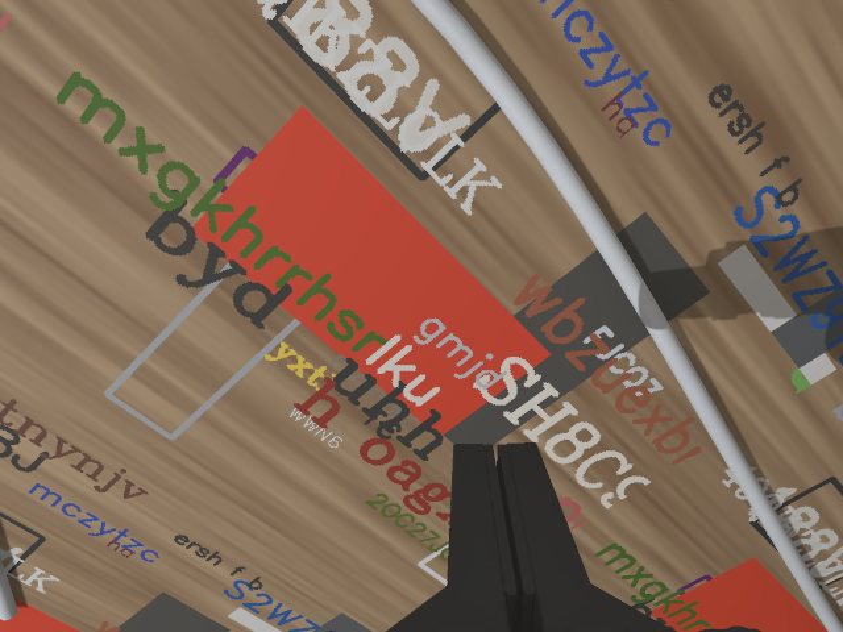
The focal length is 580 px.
The straight-line distance between the gripper tips and the spot at pixel (323, 462) is 4 inches.
To aim the arm at the spot at pixel (657, 102), jog it 2 inches to the right and 2 inches up.
To center the spot at pixel (244, 198) on the tool axis, the gripper moves 2 inches to the left and 1 inch up.
